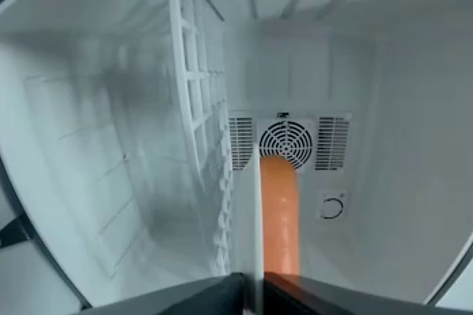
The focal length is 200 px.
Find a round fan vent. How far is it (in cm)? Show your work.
Location: (286, 139)
Endpoints: (262, 133), (311, 150)
Apparent size = sqrt((311 - 262)**2 + (150 - 133)**2) = 52 px
Actual size ~ 8.0 cm
Distance from the camera = focal length * actual size / apparent size = 200 * 8.0 / 52 = 30.8 cm
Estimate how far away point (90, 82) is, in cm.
20.7
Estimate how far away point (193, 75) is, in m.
0.143
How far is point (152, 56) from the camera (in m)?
0.249
